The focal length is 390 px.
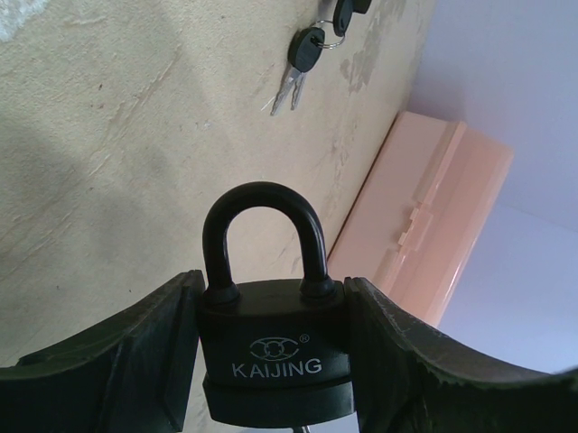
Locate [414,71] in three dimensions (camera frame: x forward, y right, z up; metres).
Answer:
(0.687, 0.224, 0.258)

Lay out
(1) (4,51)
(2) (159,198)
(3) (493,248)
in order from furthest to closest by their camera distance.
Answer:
(3) (493,248)
(2) (159,198)
(1) (4,51)

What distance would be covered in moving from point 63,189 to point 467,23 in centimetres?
65.4

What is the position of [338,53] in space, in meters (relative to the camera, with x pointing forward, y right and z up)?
(0.303, 0.038, 0.127)

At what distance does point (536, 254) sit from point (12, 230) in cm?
98.9

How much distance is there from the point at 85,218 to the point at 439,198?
1.998 ft

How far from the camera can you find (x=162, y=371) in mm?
97

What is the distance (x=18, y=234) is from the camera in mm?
120

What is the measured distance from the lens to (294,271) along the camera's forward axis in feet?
1.64

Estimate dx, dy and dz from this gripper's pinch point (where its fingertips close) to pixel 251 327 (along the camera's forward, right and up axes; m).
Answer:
(-0.019, -0.007, -0.012)

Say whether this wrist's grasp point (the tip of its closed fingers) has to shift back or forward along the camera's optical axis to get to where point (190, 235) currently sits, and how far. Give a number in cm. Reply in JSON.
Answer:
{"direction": "forward", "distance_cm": 6.9}

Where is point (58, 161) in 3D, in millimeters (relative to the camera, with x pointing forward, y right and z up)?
(121, -72, 17)

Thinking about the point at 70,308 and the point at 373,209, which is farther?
the point at 373,209

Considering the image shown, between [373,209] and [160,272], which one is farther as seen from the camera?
[373,209]

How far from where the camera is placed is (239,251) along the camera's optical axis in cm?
29.6

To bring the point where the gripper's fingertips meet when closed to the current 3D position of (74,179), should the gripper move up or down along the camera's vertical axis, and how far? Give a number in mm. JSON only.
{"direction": "up", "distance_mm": 38}

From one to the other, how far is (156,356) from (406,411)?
0.191 ft

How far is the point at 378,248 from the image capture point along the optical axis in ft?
2.16

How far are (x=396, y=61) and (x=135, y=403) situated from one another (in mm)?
526

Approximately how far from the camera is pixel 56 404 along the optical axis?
0.05 m

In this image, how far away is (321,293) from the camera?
0.13m

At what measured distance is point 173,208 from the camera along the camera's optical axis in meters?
0.19

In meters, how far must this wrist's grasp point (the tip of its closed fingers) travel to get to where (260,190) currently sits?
0.04

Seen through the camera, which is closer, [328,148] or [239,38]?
[239,38]

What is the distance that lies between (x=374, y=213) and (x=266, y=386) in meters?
0.57

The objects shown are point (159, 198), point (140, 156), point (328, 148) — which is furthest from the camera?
point (328, 148)

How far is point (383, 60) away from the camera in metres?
0.45
